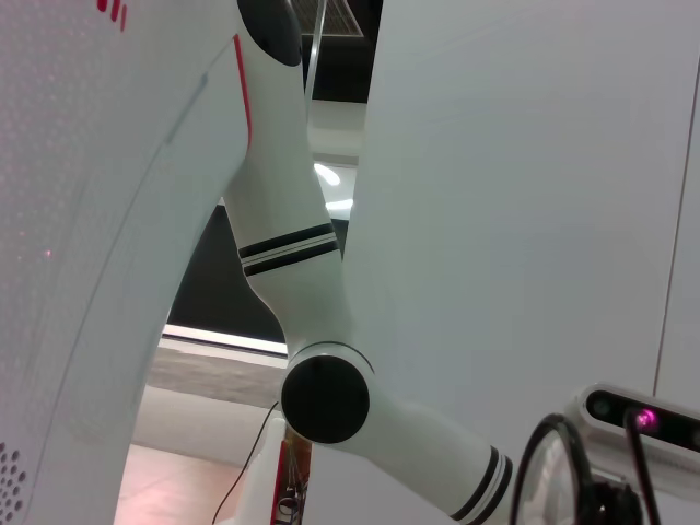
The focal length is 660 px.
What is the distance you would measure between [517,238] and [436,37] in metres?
0.25

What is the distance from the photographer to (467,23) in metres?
0.76

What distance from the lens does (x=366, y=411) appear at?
0.43 m

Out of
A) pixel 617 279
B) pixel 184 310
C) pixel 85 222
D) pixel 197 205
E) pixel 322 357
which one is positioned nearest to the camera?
pixel 85 222

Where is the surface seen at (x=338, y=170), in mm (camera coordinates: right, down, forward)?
(-75, -375, 2609)

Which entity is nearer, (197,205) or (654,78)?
(197,205)

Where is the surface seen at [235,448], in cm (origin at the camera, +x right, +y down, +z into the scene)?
(-48.1, 72.6, 262.5)

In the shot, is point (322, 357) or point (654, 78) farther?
point (654, 78)

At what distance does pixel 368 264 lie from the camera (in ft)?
2.43

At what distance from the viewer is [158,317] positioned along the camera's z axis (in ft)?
1.03

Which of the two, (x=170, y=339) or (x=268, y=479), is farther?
(x=170, y=339)

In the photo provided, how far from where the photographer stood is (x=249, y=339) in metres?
3.33

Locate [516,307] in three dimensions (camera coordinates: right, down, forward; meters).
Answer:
(0.168, 0.045, 0.699)

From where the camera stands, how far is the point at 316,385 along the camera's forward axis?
433mm

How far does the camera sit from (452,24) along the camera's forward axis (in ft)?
2.49

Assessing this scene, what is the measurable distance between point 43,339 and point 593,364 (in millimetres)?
569

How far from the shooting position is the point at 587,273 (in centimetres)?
68.7

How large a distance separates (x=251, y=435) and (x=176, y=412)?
335 mm

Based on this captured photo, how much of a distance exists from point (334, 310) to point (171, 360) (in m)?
2.90

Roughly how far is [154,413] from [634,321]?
94.55 inches

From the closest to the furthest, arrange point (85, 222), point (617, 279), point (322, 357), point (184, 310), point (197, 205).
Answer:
point (85, 222), point (197, 205), point (322, 357), point (617, 279), point (184, 310)

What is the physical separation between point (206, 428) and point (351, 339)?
2357mm

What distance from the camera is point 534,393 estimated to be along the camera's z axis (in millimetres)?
684
